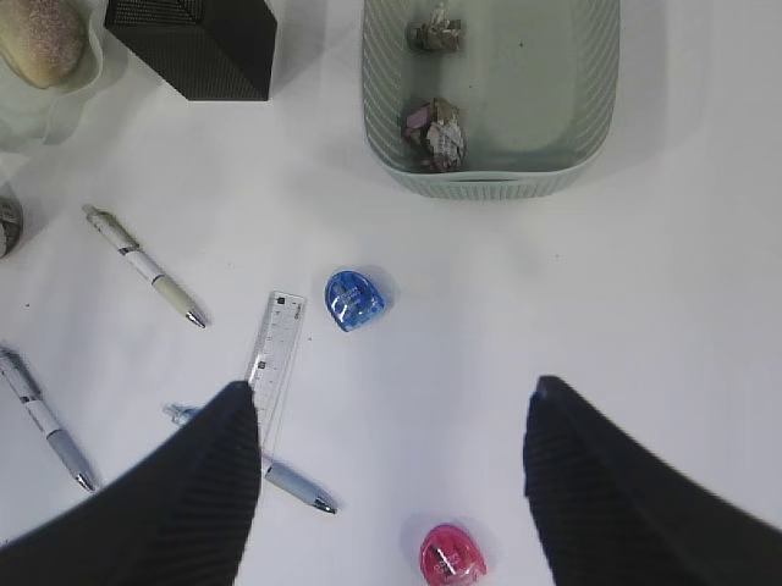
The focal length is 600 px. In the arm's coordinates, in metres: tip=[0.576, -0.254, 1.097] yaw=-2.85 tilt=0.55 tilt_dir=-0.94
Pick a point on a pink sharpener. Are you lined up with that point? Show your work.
Pink sharpener: at (452, 558)
Going straight down, the gripper lands at: (468, 344)
Error right in the picture ≈ -0.012 m
Error up in the picture ≈ -0.134 m
Picture right, in the arm's axes = (cos(yaw), sin(yaw)) = (cos(-2.85), sin(-2.85)) = (-0.958, -0.287)
Picture up, in the arm's axes = (-sin(yaw), cos(yaw)) = (0.287, -0.958)
Move = error right × picture right + error up × picture up = -0.012 × (-0.958, -0.287) + (-0.134) × (0.287, -0.958) = (-0.027, 0.132) m
New position = tip + move = (0.576, -0.254) + (-0.027, 0.132) = (0.549, -0.122) m
Distance to move = √((-0.027)² + 0.132²) = 0.135 m
Lined up (within 0.02 m)? 0.135 ≥ 0.02, so no
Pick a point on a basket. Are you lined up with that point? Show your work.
Basket: at (530, 79)
Going straight down, the gripper lands at: (468, 344)
Error right in the picture ≈ 0.049 m
Error up in the picture ≈ 0.195 m
Picture right, in the arm's axes = (cos(yaw), sin(yaw)) = (cos(-2.85), sin(-2.85)) = (-0.958, -0.287)
Picture up, in the arm's axes = (-sin(yaw), cos(yaw)) = (0.287, -0.958)
Move = error right × picture right + error up × picture up = 0.049 × (-0.958, -0.287) + 0.195 × (0.287, -0.958) = (0.009, -0.201) m
New position = tip + move = (0.576, -0.254) + (0.009, -0.201) = (0.585, -0.455) m
Distance to move = √(0.009² + (-0.201)²) = 0.201 m
Lined up (within 0.02 m)? 0.201 ≥ 0.02, so no
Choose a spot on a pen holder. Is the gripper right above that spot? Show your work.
Pen holder: at (210, 48)
Going straight down, the gripper lands at: (468, 344)
Error right in the picture ≈ -0.167 m
Error up in the picture ≈ 0.204 m
Picture right, in the arm's axes = (cos(yaw), sin(yaw)) = (cos(-2.85), sin(-2.85)) = (-0.958, -0.287)
Picture up, in the arm's axes = (-sin(yaw), cos(yaw)) = (0.287, -0.958)
Move = error right × picture right + error up × picture up = -0.167 × (-0.958, -0.287) + 0.204 × (0.287, -0.958) = (0.219, -0.148) m
New position = tip + move = (0.576, -0.254) + (0.219, -0.148) = (0.795, -0.402) m
Distance to move = √(0.219² + (-0.148)²) = 0.264 m
Lined up (within 0.02 m)? 0.264 ≥ 0.02, so no
